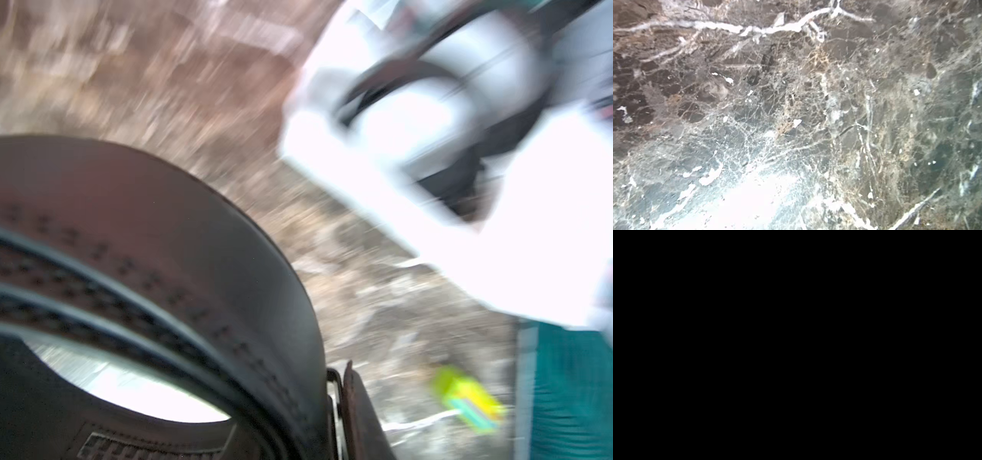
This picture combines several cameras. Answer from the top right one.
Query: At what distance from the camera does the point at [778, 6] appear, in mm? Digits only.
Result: 203
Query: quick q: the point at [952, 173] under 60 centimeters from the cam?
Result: Yes.
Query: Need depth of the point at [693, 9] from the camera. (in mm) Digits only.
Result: 165
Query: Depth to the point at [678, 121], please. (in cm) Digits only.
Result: 16.1
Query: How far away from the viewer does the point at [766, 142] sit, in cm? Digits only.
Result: 20.2
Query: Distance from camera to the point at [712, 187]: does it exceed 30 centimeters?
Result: No.
